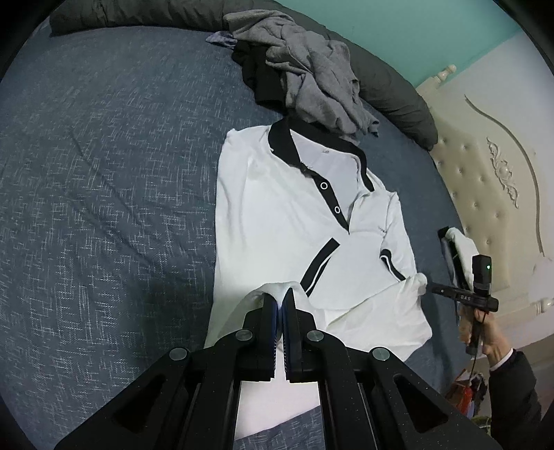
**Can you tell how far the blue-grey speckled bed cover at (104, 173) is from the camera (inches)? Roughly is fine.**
7 in.

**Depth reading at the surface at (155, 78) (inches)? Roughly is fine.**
9 in.

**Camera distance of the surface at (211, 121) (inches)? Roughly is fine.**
10 in.

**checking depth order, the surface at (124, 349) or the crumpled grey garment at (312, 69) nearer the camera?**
The surface at (124, 349).

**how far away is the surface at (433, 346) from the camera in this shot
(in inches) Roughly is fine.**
15 in.

